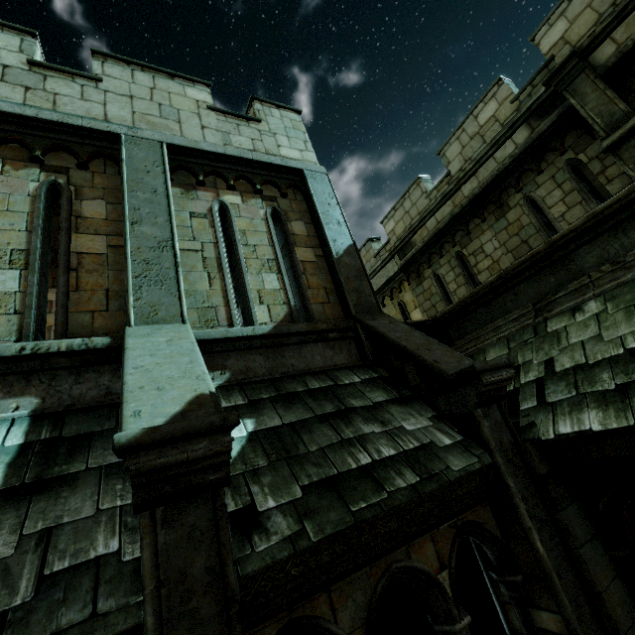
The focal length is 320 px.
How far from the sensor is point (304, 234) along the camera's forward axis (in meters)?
5.99

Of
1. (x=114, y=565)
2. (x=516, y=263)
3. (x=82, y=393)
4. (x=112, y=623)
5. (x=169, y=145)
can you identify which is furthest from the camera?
(x=169, y=145)

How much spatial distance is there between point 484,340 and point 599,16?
690cm

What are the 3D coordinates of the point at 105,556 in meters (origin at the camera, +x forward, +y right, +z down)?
(2.03, -1.36, 1.53)

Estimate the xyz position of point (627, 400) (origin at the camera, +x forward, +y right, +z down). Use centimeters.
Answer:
(290, 283, 76)

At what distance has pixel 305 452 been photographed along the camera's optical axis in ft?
10.1

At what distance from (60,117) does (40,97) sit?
50 centimetres

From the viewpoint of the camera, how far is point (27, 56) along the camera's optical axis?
4977mm

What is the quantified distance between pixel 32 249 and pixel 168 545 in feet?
12.7

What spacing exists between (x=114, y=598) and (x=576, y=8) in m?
11.2

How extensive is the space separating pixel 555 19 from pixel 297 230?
731 cm

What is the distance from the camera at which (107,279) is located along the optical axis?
13.4 feet

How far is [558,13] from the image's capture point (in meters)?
6.76

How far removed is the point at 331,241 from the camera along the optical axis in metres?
5.84

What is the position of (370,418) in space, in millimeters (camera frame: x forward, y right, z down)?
(3697, 618, 1173)

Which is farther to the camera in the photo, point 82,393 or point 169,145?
point 169,145

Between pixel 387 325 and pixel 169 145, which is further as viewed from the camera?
pixel 169 145

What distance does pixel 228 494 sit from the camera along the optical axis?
2.54m

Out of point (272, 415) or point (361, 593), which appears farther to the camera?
point (272, 415)

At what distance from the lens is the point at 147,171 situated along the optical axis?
4.84m

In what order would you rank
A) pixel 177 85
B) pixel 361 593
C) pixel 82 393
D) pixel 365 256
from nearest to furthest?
pixel 361 593 < pixel 82 393 < pixel 177 85 < pixel 365 256

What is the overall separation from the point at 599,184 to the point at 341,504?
8.01 metres

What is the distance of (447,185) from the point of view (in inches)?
368
